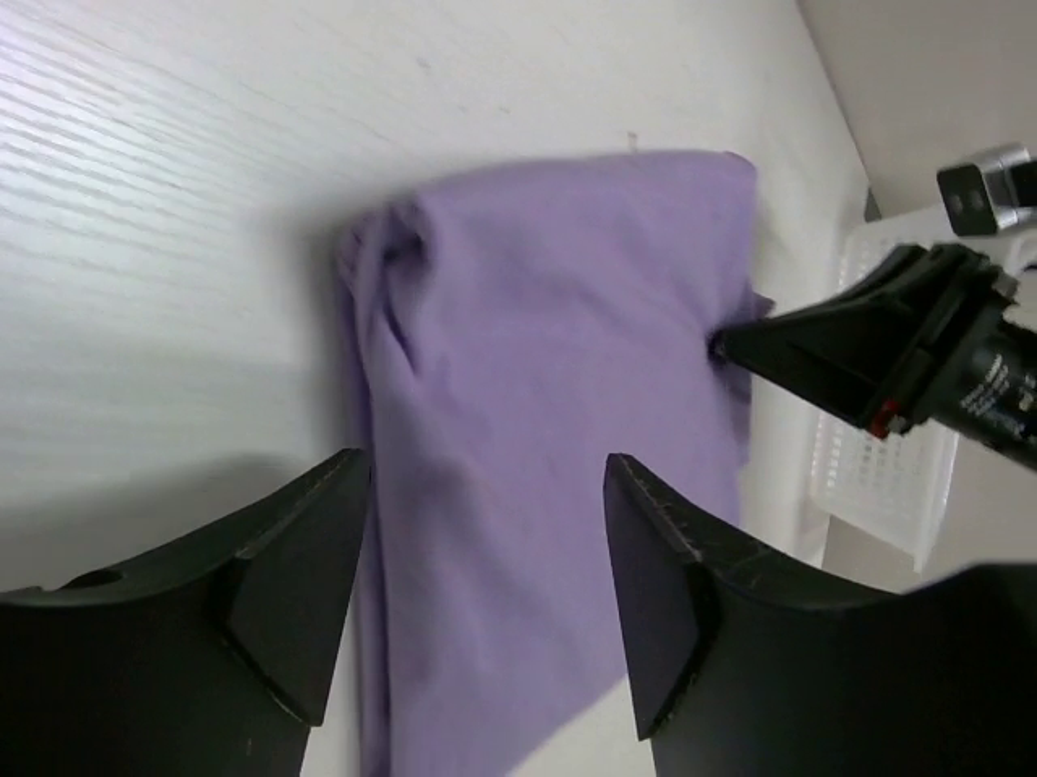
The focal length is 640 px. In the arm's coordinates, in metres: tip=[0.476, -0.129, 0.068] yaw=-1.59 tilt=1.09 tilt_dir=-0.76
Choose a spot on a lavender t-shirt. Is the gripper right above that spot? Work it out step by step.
Lavender t-shirt: at (551, 324)
Where the gripper would land: (348, 435)
Offset right in the picture: about 0.089 m
Offset up in the picture: about 0.027 m
Picture right, in the arm's axes = (cos(yaw), sin(yaw)) = (cos(-1.59), sin(-1.59)) = (-0.019, -1.000)
Picture up, in the arm's axes = (-sin(yaw), cos(yaw)) = (1.000, -0.019)
Move = offset right * picture right + offset up * picture up = 0.089 * (-0.019, -1.000) + 0.027 * (1.000, -0.019) = (0.025, -0.090) m
Goal = tip + move = (0.476, -0.129) + (0.025, -0.090) = (0.501, -0.219) m
Length of the move = sqrt(0.025^2 + (-0.090)^2) = 0.093 m
Lined up (within 0.02 m)? 0.093 >= 0.02, so no
